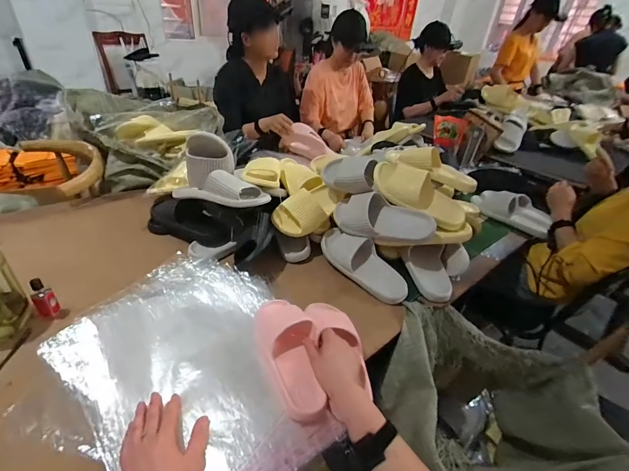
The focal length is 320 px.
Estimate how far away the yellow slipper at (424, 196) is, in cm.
80.5
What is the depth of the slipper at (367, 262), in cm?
78.9
